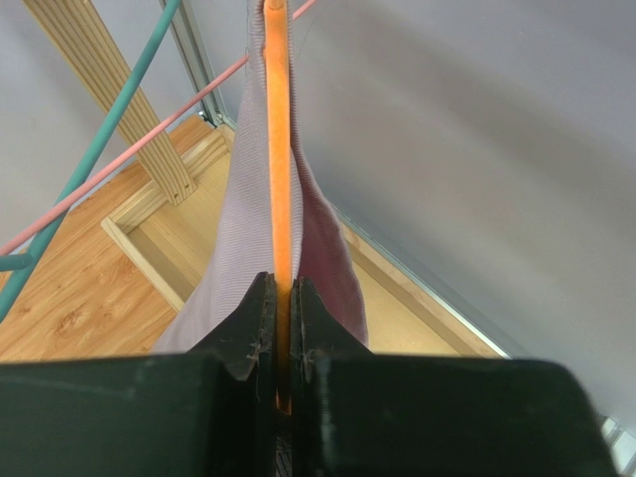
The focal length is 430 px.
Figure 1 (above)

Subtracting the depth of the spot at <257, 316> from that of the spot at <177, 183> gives 508 millimetres.
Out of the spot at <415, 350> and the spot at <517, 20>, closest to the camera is the spot at <517, 20>.
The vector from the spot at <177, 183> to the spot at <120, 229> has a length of 107 millimetres.
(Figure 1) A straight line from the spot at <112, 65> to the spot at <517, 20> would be 354 millimetres long.
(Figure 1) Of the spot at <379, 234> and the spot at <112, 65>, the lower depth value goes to the spot at <112, 65>.
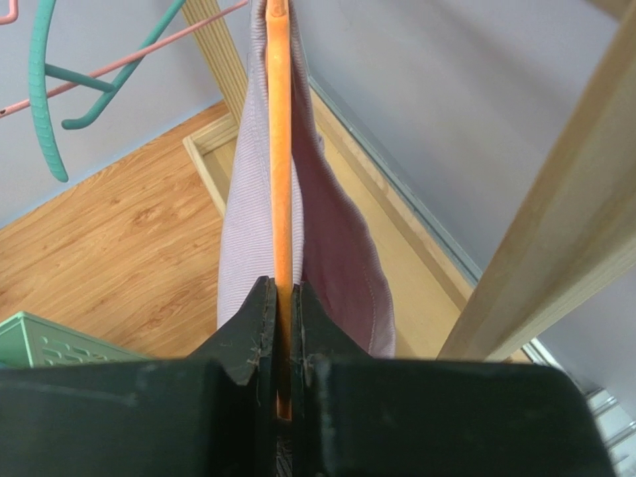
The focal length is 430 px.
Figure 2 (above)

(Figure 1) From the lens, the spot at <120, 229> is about 603 millimetres away.
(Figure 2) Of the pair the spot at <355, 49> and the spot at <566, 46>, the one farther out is the spot at <355, 49>.
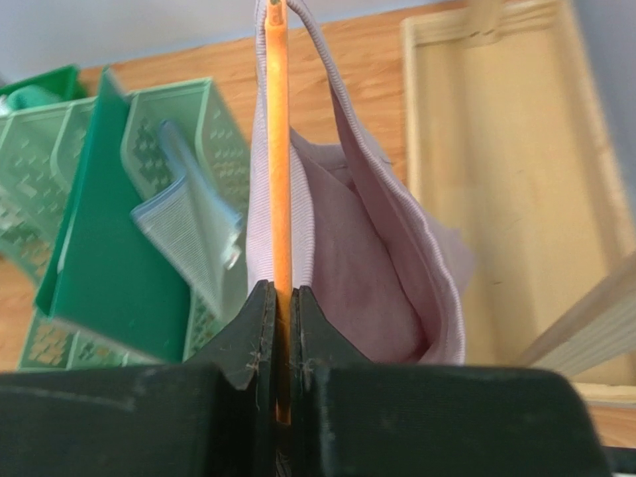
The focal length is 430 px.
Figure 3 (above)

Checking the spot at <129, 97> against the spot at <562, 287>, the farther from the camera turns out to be the spot at <562, 287>.
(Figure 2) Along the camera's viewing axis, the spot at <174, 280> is 667 millimetres out.
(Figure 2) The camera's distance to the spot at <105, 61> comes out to 653 millimetres.
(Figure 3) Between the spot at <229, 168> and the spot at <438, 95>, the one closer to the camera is the spot at <229, 168>.
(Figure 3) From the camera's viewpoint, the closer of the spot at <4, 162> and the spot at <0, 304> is the spot at <4, 162>.
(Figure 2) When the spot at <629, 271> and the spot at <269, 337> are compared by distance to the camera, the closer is the spot at <269, 337>.
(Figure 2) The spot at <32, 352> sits 355 millimetres from the camera.
